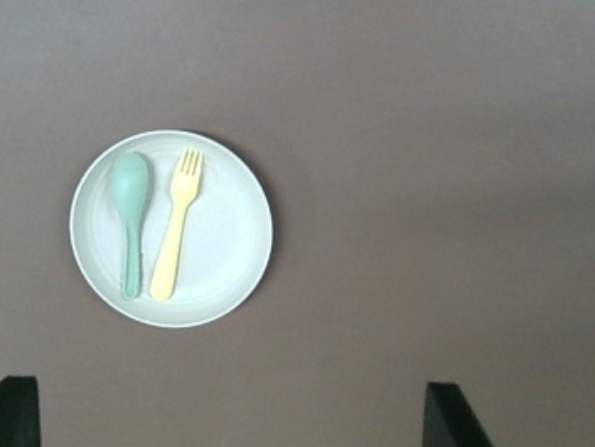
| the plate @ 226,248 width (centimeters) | 20.0 |
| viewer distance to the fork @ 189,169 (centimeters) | 64.1 |
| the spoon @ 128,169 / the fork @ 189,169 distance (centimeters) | 5.8 |
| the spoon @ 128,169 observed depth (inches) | 24.9 |
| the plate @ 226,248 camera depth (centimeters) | 65.8 |
